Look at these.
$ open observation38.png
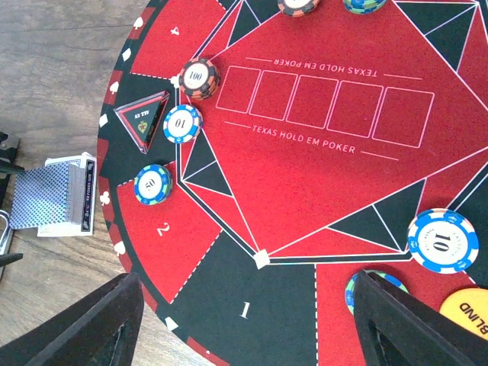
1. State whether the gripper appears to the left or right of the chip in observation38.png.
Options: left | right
left
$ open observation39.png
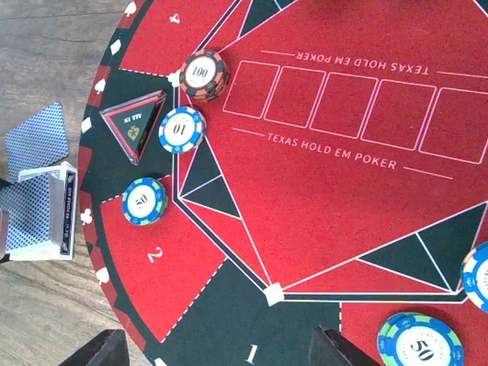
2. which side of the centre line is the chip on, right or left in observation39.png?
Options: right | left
left
